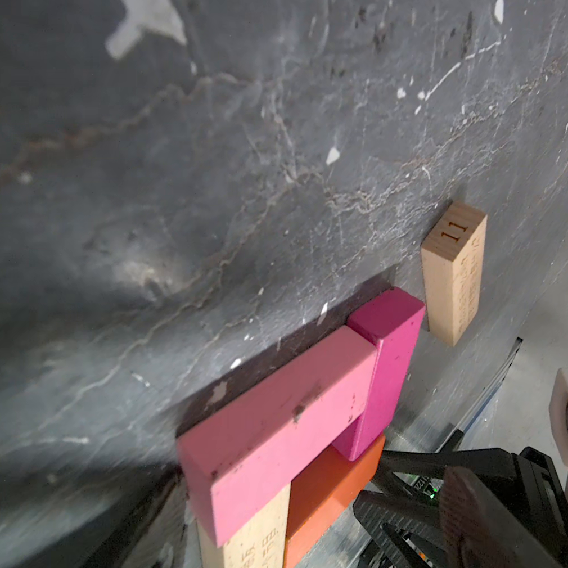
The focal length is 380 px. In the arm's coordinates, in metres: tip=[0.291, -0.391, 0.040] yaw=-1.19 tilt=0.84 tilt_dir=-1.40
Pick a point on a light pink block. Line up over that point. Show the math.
Light pink block: pixel (243, 454)
Going straight down, the gripper lands at: (283, 465)
Gap right in the picture ~ -0.011 m
Gap up in the picture ~ 0.016 m
Picture right, in the arm's axes = (cos(yaw), sin(yaw)) = (cos(-1.19), sin(-1.19)) = (0.372, -0.928)
Picture up, in the arm's axes = (-sin(yaw), cos(yaw)) = (0.928, 0.372)
Move = gap right * picture right + gap up * picture up = -0.011 * (0.372, -0.928) + 0.016 * (0.928, 0.372) = (0.011, 0.016) m
Target = tip + move = (0.291, -0.391) + (0.011, 0.016) = (0.302, -0.375) m
Distance to move = sqrt(0.011**2 + 0.016**2) = 0.019 m
Already lined up (within 0.02 m)? 0.019 < 0.02, so yes
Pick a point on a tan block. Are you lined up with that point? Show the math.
Tan block: pixel (453, 248)
Going straight down, the gripper lands at: (283, 465)
Gap right in the picture ~ 0.089 m
Gap up in the picture ~ 0.024 m
Picture right, in the arm's axes = (cos(yaw), sin(yaw)) = (cos(-1.19), sin(-1.19)) = (0.372, -0.928)
Picture up, in the arm's axes = (-sin(yaw), cos(yaw)) = (0.928, 0.372)
Move = gap right * picture right + gap up * picture up = 0.089 * (0.372, -0.928) + 0.024 * (0.928, 0.372) = (0.055, -0.074) m
Target = tip + move = (0.291, -0.391) + (0.055, -0.074) = (0.346, -0.465) m
Distance to move = sqrt(0.055**2 + (-0.074)**2) = 0.092 m
Lined up (within 0.02 m)? 0.092 >= 0.02, so no
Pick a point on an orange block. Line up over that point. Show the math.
Orange block: pixel (333, 479)
Going straight down, the gripper lands at: (283, 465)
Gap right in the picture ~ 0.025 m
Gap up in the picture ~ -0.045 m
Picture right, in the arm's axes = (cos(yaw), sin(yaw)) = (cos(-1.19), sin(-1.19)) = (0.372, -0.928)
Picture up, in the arm's axes = (-sin(yaw), cos(yaw)) = (0.928, 0.372)
Move = gap right * picture right + gap up * picture up = 0.025 * (0.372, -0.928) + (-0.045) * (0.928, 0.372) = (-0.032, -0.040) m
Target = tip + move = (0.291, -0.391) + (-0.032, -0.040) = (0.259, -0.431) m
Distance to move = sqrt((-0.032)**2 + (-0.040)**2) = 0.051 m
Already lined up (within 0.02 m)? 0.051 >= 0.02, so no
